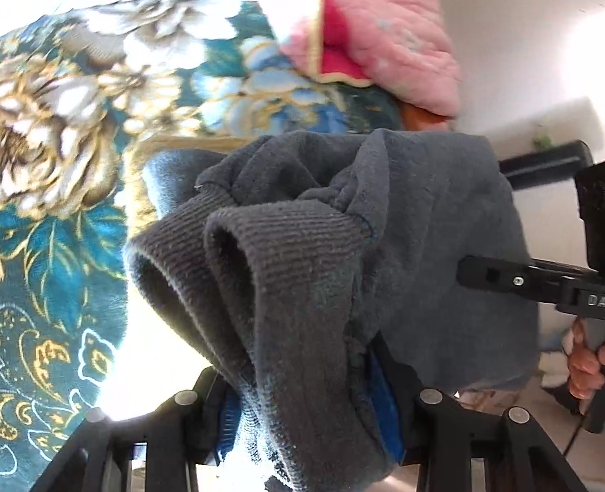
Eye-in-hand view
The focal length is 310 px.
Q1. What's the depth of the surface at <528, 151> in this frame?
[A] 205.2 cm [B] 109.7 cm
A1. B

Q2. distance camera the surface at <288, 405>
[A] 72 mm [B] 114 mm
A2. A

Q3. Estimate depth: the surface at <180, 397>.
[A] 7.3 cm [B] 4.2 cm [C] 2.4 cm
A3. A

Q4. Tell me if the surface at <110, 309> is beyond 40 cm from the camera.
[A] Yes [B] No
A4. B

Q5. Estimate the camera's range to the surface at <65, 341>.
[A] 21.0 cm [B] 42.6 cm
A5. A

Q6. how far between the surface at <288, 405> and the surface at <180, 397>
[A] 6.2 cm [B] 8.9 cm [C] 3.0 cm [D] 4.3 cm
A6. C

